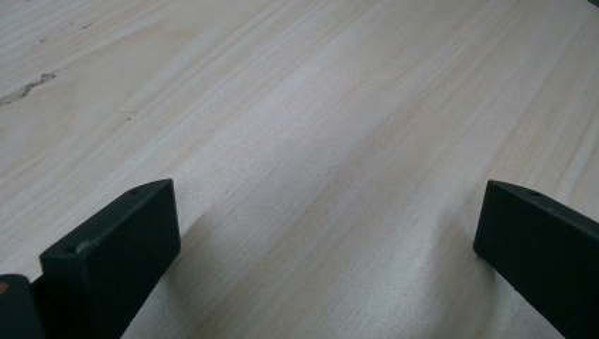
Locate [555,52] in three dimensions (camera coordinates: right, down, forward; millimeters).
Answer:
(116, -53, 138)

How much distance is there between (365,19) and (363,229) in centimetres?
10.5

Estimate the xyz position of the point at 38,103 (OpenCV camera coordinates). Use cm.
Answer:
(-10.8, -2.7, 12.6)

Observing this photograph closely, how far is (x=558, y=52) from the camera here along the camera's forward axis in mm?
138

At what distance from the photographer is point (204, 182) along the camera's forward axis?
0.110m

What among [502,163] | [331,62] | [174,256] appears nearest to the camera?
[174,256]

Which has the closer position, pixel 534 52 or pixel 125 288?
pixel 125 288

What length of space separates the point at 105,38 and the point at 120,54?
1.4cm

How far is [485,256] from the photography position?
9.3 centimetres

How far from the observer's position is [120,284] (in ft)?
0.209

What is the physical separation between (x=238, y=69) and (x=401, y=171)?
8.1 cm

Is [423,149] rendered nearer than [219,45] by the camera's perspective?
Yes

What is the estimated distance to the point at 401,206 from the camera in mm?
106

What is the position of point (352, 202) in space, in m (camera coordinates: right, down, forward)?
(0.018, 0.011, 0.106)

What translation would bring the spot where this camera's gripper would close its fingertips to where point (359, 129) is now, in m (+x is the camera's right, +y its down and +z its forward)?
(0.014, -0.023, 0.006)

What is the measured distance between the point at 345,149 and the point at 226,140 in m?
0.045

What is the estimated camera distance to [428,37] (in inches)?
5.62

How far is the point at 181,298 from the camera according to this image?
0.093 meters

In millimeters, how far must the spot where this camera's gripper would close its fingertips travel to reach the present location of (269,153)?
25

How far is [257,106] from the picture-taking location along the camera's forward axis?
0.125m

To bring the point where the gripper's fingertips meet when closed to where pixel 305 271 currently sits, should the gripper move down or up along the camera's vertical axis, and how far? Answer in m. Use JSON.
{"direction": "down", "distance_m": 0.025}

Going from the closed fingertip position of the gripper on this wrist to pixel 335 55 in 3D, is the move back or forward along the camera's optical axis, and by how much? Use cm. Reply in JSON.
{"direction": "forward", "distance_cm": 2.4}

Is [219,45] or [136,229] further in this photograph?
[219,45]

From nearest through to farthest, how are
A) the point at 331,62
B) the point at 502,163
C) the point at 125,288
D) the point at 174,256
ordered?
the point at 125,288
the point at 174,256
the point at 502,163
the point at 331,62

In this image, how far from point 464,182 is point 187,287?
0.100 meters

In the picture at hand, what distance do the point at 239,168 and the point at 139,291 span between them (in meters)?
0.053

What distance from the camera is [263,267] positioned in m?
0.097
